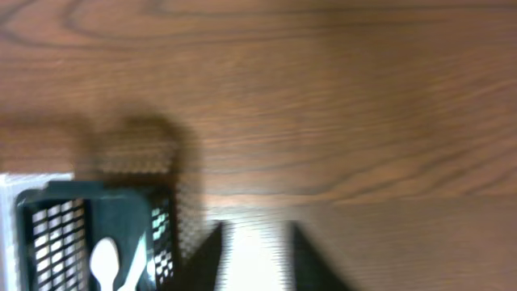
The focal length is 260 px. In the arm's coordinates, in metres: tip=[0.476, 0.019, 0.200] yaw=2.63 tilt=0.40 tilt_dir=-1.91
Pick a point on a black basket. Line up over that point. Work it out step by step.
Black basket: pixel (73, 213)
Spot straight below the gripper: (270, 169)
Gap right in the picture ≈ -0.223 m
Gap up in the picture ≈ -0.051 m
Picture right, in the arm's axes = (cos(yaw), sin(yaw)) = (cos(2.63), sin(2.63)) = (-0.872, 0.490)
Picture up, in the arm's axes = (-sin(yaw), cos(yaw)) = (-0.490, -0.872)
Move = gap right × picture right + gap up × picture up = -0.223 × (-0.872, 0.490) + (-0.051) × (-0.490, -0.872) = (0.219, -0.065) m
New position = tip + move = (0.476, 0.019) + (0.219, -0.065) = (0.695, -0.046) m
Length of the move = √(0.219² + (-0.065)²) = 0.228 m
Lined up before the move (within 0.02 m)? 0.228 ≥ 0.02, so no
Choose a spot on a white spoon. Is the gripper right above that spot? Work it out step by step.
White spoon: pixel (105, 266)
Spot straight below the gripper: (270, 169)
Gap right in the picture ≈ -0.200 m
Gap up in the picture ≈ -0.122 m
Picture right, in the arm's axes = (cos(yaw), sin(yaw)) = (cos(2.63), sin(2.63)) = (-0.872, 0.490)
Picture up, in the arm's axes = (-sin(yaw), cos(yaw)) = (-0.490, -0.872)
Move = gap right × picture right + gap up × picture up = -0.200 × (-0.872, 0.490) + (-0.122) × (-0.490, -0.872) = (0.234, 0.008) m
New position = tip + move = (0.476, 0.019) + (0.234, 0.008) = (0.710, 0.027) m
Length of the move = √(0.234² + 0.008²) = 0.234 m
Lined up (within 0.02 m)? 0.234 ≥ 0.02, so no
